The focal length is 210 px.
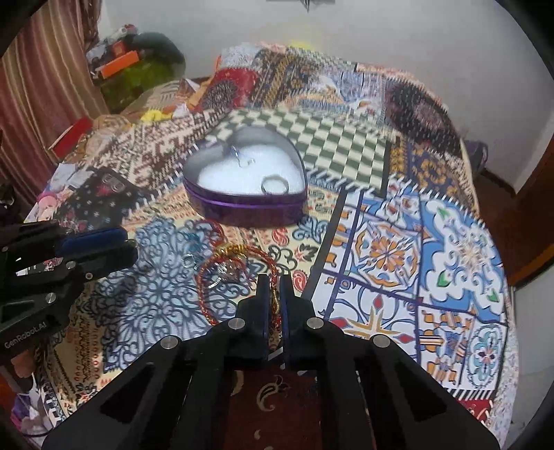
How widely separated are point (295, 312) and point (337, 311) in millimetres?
51

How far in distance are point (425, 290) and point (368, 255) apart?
0.058m

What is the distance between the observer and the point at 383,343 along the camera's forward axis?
0.063m

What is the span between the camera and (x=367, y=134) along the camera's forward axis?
0.230m

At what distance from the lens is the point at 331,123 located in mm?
237

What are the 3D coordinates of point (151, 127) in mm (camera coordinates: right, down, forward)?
(-180, -155, 263)

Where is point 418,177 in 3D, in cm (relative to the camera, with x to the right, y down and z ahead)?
(17.5, -6.1, 20.3)

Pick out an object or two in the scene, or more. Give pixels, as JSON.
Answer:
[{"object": "twisted red-and-gold cord bangle", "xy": [239, 263]}]

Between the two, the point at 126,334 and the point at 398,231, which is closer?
the point at 126,334

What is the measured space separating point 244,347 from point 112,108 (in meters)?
1.951

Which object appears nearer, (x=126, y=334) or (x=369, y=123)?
(x=126, y=334)

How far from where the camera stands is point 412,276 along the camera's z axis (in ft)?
0.449

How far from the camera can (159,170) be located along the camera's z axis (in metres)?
0.222

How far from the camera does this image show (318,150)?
0.711ft

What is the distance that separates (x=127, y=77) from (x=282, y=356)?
1.665 meters

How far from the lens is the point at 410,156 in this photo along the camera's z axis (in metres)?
0.221

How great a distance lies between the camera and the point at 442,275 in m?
0.135

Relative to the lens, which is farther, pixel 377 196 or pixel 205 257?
pixel 377 196
